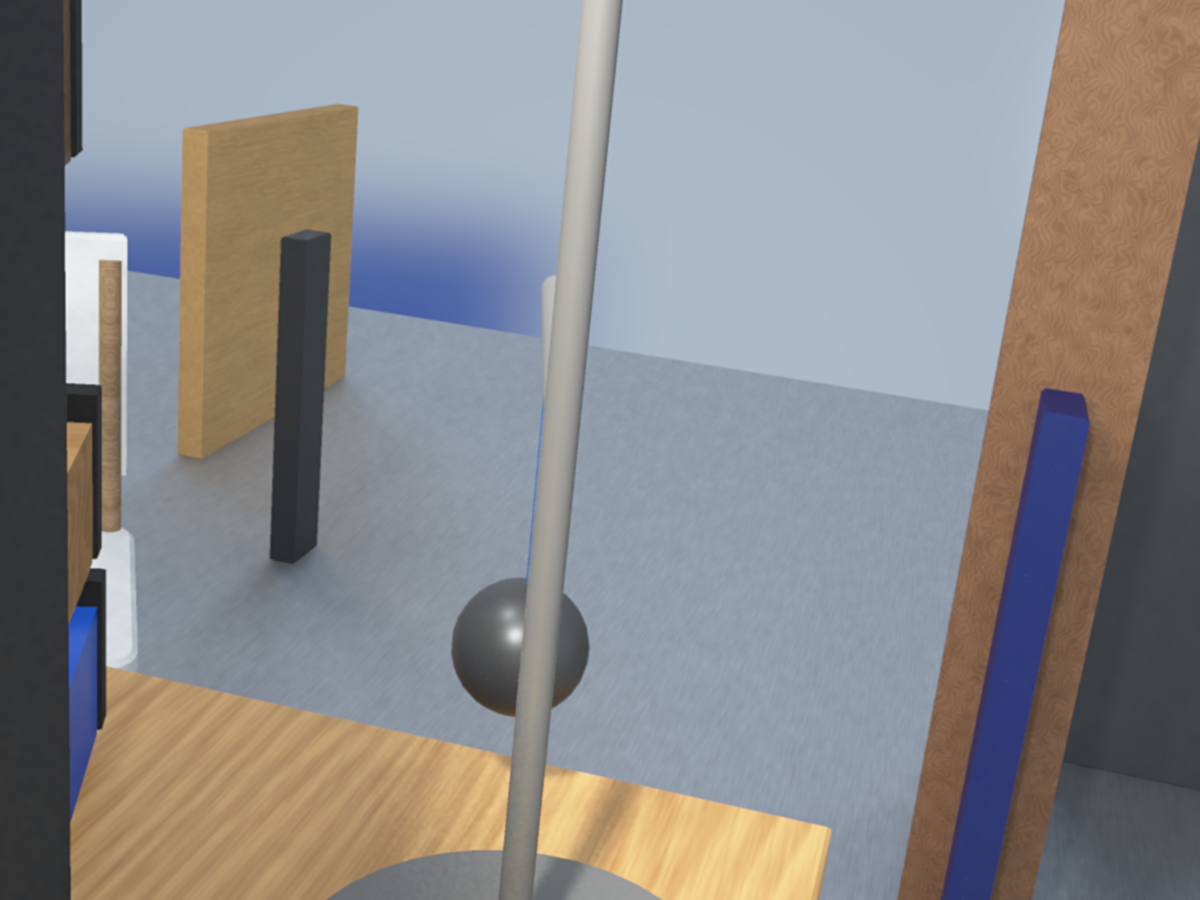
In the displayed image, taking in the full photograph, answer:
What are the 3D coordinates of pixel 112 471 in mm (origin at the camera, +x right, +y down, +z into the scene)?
(-631, 28, 1970)

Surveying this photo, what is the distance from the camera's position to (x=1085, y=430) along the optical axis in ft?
4.773

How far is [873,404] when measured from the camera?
15.542ft

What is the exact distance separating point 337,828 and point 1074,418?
103.5 cm

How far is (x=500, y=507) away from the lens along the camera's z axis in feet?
11.620

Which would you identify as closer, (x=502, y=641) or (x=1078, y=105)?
(x=502, y=641)

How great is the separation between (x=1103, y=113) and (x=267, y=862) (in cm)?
118.2

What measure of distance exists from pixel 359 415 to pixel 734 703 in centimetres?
173.4

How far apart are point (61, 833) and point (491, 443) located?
3552 mm

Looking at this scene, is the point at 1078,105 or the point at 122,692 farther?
the point at 1078,105

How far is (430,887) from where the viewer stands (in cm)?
54.8

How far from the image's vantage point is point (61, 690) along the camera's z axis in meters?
0.428

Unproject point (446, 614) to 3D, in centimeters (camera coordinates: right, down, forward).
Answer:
(-29.8, 31.9, 295.2)

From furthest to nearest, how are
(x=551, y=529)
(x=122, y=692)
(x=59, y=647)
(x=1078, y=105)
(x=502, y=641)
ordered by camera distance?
(x=1078, y=105), (x=122, y=692), (x=502, y=641), (x=551, y=529), (x=59, y=647)

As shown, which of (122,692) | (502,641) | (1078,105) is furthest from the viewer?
(1078,105)

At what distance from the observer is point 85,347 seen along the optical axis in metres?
1.922

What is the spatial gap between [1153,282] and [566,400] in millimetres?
1205

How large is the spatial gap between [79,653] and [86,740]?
0.047 m

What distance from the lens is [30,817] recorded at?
388 mm

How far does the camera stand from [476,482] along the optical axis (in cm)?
368.9

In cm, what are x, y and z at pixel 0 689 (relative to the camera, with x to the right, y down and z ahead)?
(-13.5, 5.4, 34.2)

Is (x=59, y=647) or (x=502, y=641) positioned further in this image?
(x=502, y=641)

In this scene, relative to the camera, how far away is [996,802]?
1583 millimetres
